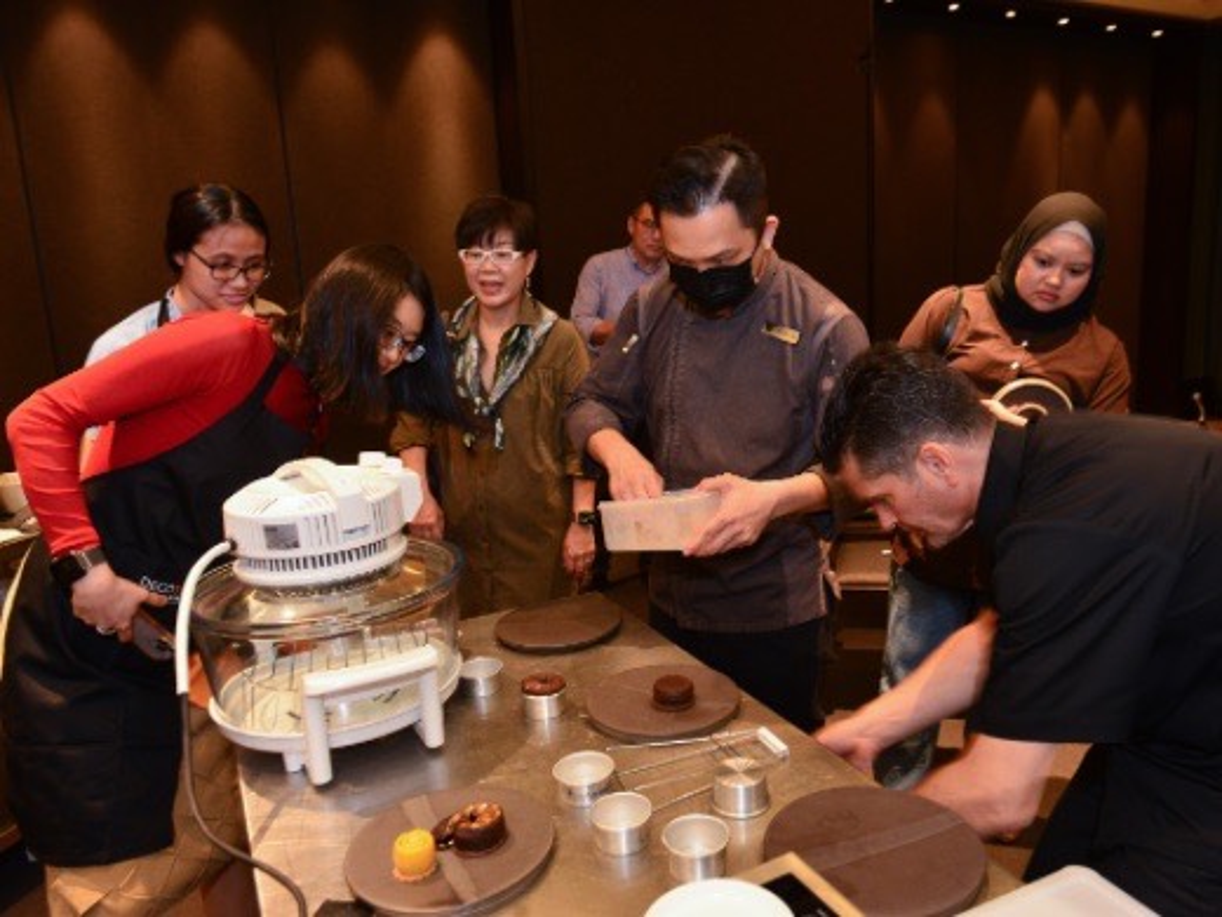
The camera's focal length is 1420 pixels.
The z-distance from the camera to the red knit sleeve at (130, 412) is 2.01 m.
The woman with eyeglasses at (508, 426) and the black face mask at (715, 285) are 0.72 m apart.
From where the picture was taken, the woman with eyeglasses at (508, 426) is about 2.76 m away.
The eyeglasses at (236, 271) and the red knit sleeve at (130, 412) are 0.55 m apart.
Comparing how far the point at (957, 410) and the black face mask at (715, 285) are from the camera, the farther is the black face mask at (715, 285).
